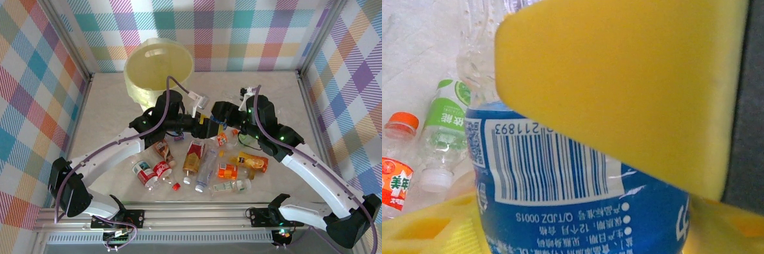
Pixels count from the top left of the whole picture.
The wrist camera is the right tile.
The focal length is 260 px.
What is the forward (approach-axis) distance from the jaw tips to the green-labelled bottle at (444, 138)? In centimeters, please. Approx. 18.4 cm
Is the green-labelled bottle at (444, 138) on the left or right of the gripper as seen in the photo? Left
